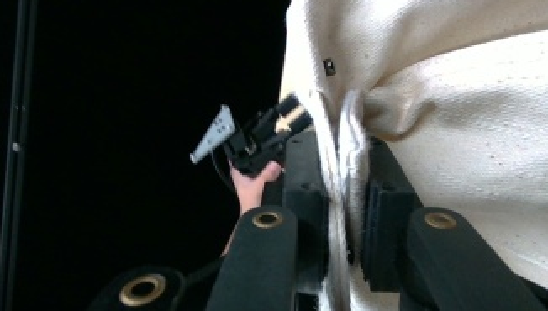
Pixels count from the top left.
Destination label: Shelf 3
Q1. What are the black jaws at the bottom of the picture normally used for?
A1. They are normally used for gripping and holding objects.

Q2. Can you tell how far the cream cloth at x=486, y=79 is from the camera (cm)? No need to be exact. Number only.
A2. 13

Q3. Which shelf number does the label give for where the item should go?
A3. The label says it should go on shelf 3.

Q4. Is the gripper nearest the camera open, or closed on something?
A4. Closed on some fabric

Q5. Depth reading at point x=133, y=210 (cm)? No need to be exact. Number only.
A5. 123

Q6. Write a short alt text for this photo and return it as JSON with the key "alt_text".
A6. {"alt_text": "Wrist camera view of black gripper jaws and pale fabric, with a hand and another black device against a dark background"}

